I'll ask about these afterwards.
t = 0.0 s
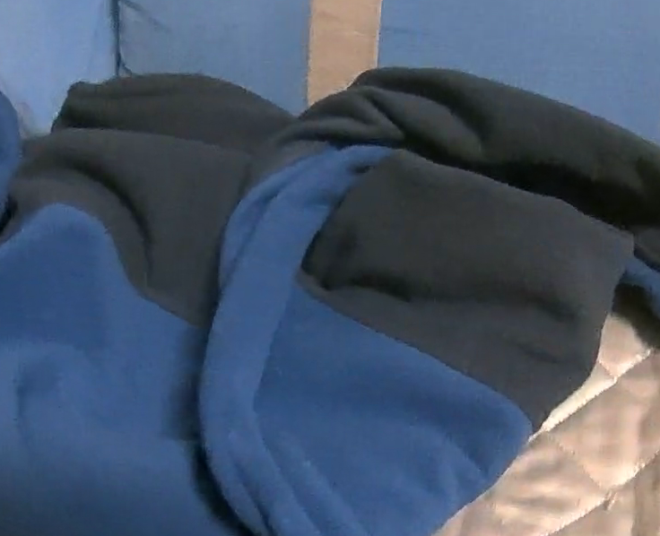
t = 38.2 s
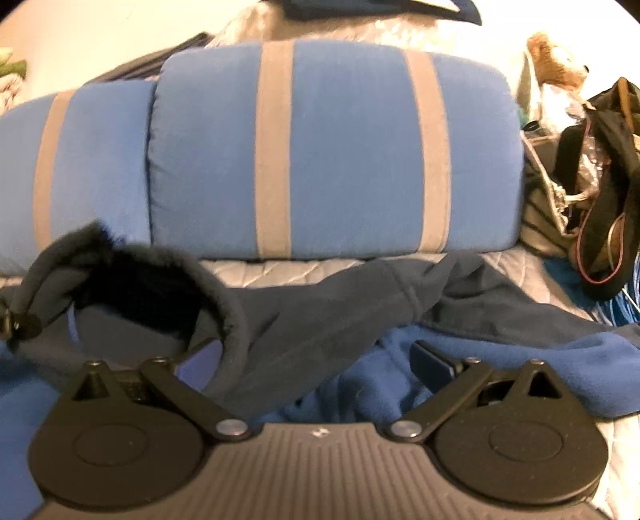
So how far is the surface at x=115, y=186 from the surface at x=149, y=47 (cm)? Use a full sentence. Measured point to point, the surface at x=115, y=186 and the surface at x=149, y=47 are 49.9 cm apart.
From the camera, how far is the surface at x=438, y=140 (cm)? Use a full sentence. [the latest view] The picture puts the surface at x=438, y=140 at a depth of 34.8 cm.
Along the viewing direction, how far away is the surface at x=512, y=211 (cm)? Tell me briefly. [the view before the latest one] The depth of the surface at x=512, y=211 is 27.9 cm.
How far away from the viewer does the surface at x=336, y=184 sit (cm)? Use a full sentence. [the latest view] The distance between the lens and the surface at x=336, y=184 is 35.2 cm.
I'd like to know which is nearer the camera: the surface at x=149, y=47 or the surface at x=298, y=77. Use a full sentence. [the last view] Checking the surface at x=149, y=47 against the surface at x=298, y=77, the one with less depth is the surface at x=298, y=77.
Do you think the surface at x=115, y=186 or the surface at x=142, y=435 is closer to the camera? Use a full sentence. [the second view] Of the surface at x=115, y=186 and the surface at x=142, y=435, the shallower in depth is the surface at x=142, y=435.
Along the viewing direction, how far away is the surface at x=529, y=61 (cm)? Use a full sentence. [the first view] The surface at x=529, y=61 lies at roughly 35.7 cm from the camera.
